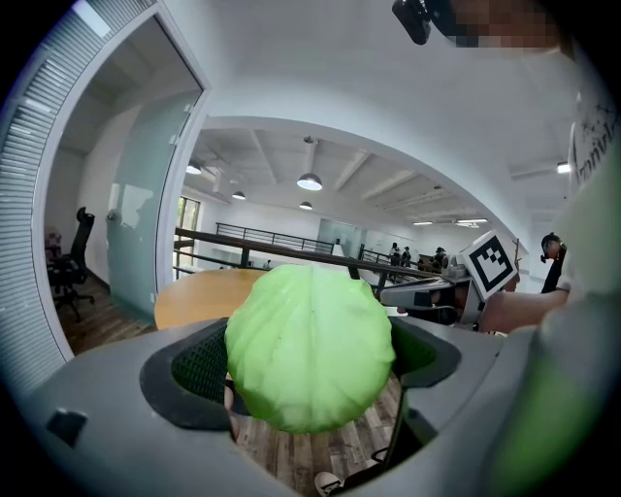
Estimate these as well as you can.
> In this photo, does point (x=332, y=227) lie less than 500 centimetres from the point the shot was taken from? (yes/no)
No.
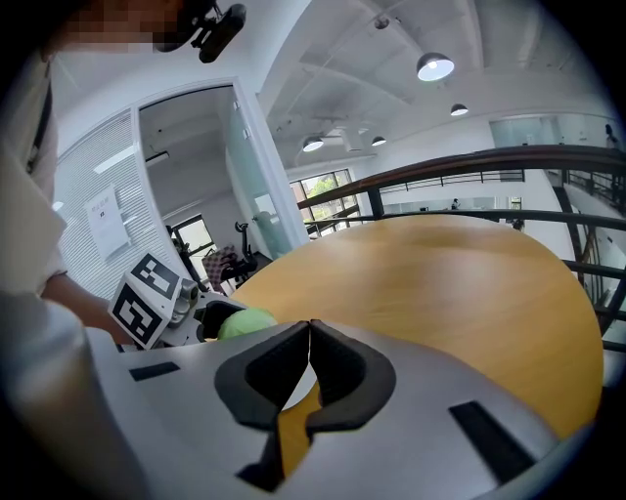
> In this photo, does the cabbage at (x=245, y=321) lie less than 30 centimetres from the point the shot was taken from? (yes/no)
Yes.
